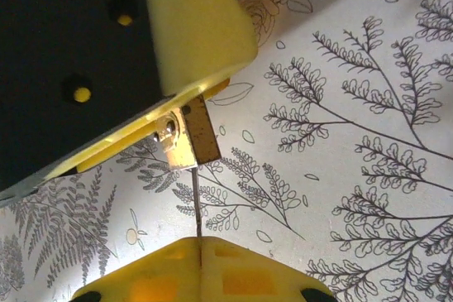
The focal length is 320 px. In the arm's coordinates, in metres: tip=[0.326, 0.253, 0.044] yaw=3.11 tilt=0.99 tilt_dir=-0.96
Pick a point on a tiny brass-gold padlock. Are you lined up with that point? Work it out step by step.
Tiny brass-gold padlock: at (192, 141)
Going straight down, the gripper lands at: (256, 249)
Gap right in the image ≈ 0.011 m, ignoring height (the point only appears left of the landing spot because of the viewpoint)
Gap up in the image ≈ 0.028 m
Image right, in the arm's axes = (cos(yaw), sin(yaw)) = (cos(3.11), sin(3.11)) = (-1.000, 0.032)
Image up, in the arm's axes = (-sin(yaw), cos(yaw)) = (-0.032, -1.000)
Move = gap right × image right + gap up × image up = 0.011 × (-1.000, 0.032) + 0.028 × (-0.032, -1.000) = (-0.012, -0.028) m
Goal = tip + move = (0.326, 0.253) + (-0.012, -0.028) = (0.314, 0.225) m
Distance to move = √((-0.012)² + (-0.028)²) = 0.030 m
Lined up (within 0.02 m)? 0.030 ≥ 0.02, so no
